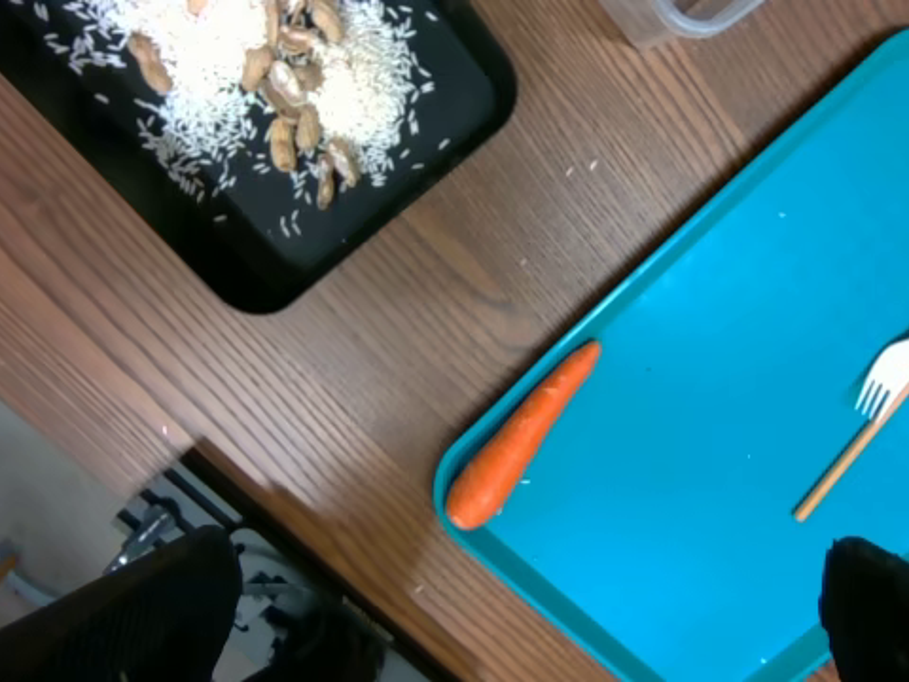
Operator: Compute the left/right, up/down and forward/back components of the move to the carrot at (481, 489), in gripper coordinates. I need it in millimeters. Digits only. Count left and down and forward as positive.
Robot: [30, 163, 214]
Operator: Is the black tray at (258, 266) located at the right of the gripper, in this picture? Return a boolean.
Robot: false
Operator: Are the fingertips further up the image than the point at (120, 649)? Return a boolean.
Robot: true
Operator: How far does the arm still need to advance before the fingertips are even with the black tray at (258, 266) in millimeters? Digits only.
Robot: 254
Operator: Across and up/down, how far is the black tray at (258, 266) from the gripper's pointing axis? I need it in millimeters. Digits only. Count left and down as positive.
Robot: [153, 40]
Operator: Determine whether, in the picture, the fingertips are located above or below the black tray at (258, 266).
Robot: below
